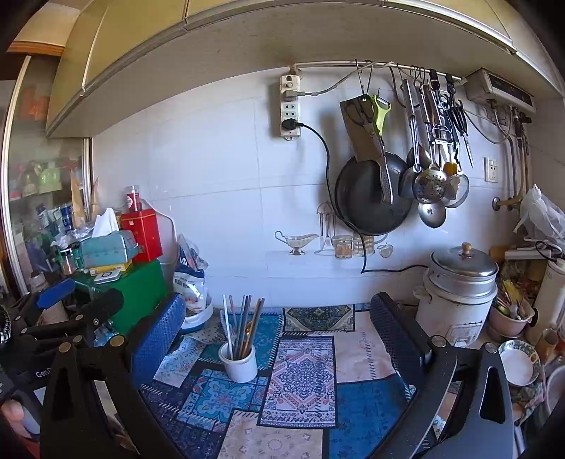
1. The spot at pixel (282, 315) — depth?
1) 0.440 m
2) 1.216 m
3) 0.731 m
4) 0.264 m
3)
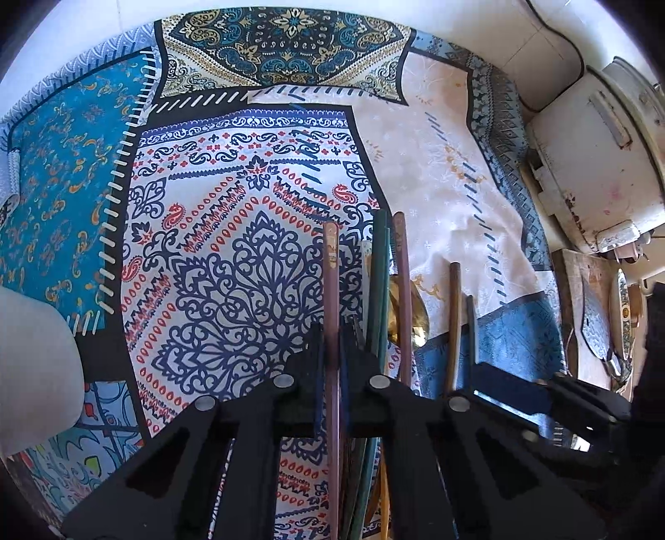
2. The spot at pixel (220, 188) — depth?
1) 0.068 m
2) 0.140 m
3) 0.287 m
2)
